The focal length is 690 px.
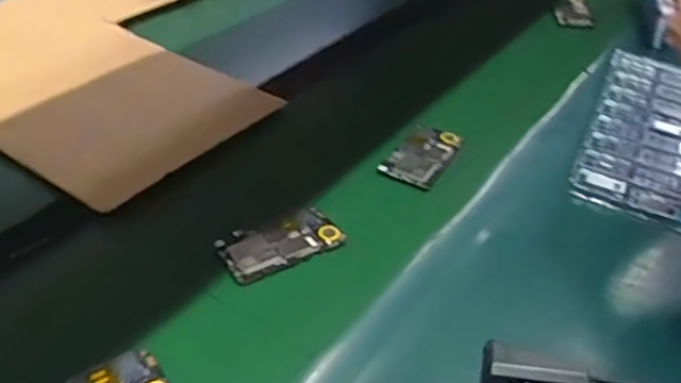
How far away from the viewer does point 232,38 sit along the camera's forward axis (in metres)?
1.241

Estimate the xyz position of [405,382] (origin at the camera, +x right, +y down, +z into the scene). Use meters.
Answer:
(0.058, 0.169, 0.606)

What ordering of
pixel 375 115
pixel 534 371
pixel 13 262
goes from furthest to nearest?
pixel 375 115
pixel 13 262
pixel 534 371

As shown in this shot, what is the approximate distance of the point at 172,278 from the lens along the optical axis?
711 mm

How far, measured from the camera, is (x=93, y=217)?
2.281 feet

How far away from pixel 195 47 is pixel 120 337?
2.214ft

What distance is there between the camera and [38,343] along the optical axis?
0.624 metres

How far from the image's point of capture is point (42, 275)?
0.639 meters

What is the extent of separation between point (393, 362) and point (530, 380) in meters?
0.175

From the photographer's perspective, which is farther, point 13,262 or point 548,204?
point 548,204

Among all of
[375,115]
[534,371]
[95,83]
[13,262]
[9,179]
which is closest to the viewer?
[534,371]

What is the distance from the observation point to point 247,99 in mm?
894

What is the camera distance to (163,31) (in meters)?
1.165

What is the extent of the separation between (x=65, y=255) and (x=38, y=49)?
50.7 cm

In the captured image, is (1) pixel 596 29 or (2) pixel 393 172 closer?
(2) pixel 393 172

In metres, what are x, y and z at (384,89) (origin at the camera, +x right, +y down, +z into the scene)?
(0.097, -0.222, 1.499)

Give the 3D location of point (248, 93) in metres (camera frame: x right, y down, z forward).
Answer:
(-0.121, -0.129, 0.900)

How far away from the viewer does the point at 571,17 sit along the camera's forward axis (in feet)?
3.786

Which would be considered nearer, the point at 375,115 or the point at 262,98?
the point at 262,98

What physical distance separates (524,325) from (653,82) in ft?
1.640

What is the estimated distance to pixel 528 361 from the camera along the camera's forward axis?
476 millimetres

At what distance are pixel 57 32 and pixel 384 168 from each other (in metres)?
0.586

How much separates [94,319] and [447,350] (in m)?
0.336
